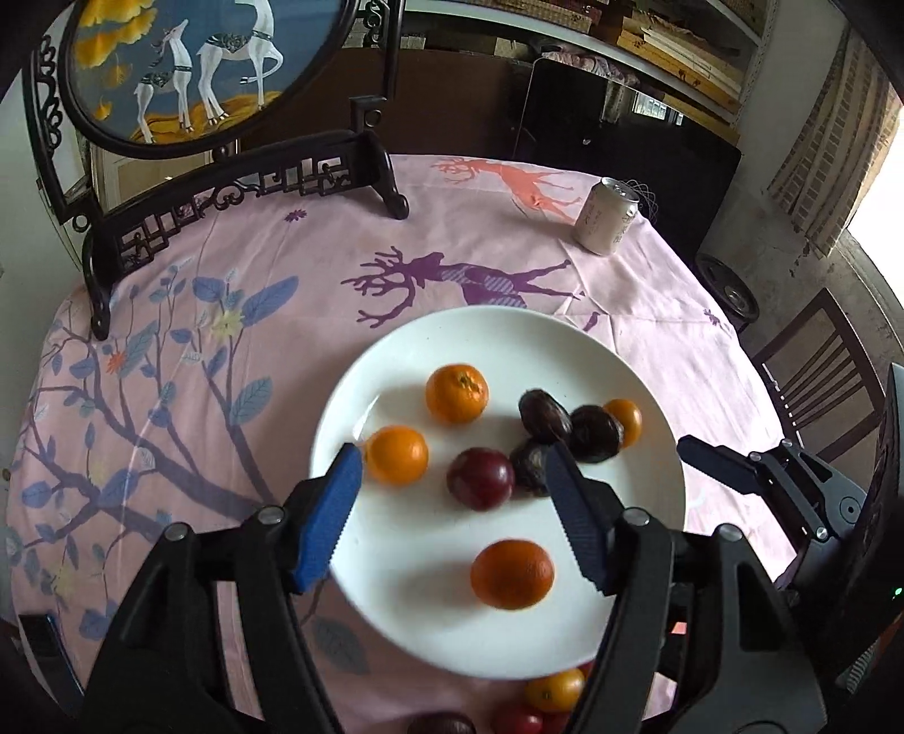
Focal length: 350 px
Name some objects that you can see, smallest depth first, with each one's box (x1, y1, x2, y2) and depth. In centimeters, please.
- white plate: [311, 307, 685, 679]; 17.8 cm
- dark brown date: [510, 438, 550, 497]; 20.4 cm
- dark brown date: [568, 405, 624, 463]; 20.9 cm
- dark brown date: [519, 389, 572, 445]; 21.0 cm
- silver can: [574, 177, 640, 256]; 34.8 cm
- black monitor: [514, 58, 741, 264]; 95.2 cm

